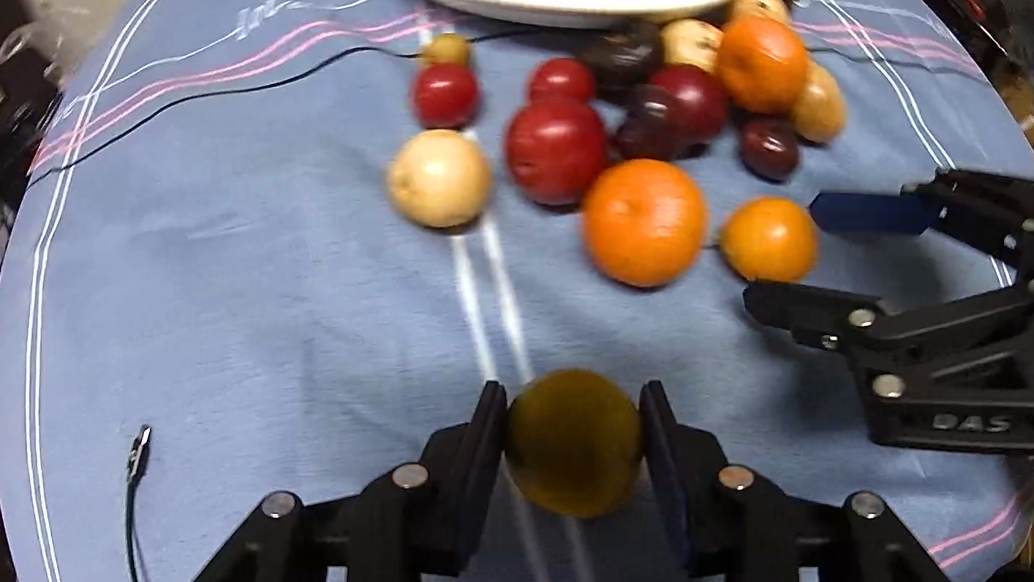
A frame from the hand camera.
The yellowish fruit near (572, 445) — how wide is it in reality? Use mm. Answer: I'd estimate 33 millimeters.
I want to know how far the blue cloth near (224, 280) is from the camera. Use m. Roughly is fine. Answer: That's 0.15 meters.
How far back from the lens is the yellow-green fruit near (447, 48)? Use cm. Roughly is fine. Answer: Close to 19 centimeters.
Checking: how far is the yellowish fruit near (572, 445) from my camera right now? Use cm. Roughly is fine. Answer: That's 10 centimeters.
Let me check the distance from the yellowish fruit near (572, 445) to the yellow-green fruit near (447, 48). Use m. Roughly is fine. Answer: approx 0.18 meters
